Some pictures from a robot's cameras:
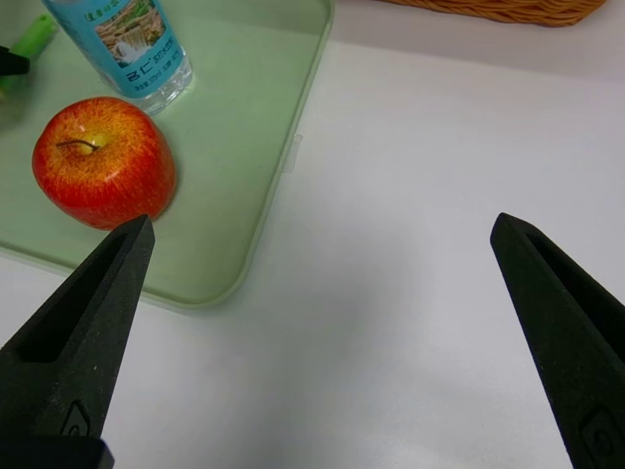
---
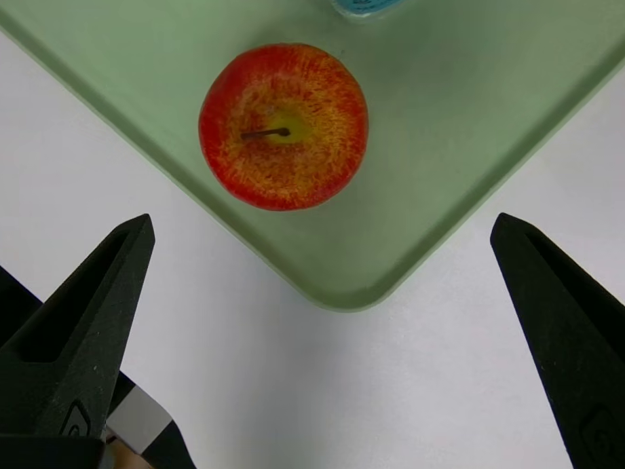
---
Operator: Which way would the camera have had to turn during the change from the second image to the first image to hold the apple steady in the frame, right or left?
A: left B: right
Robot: A
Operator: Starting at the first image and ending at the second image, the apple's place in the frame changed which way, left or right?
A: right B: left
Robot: A
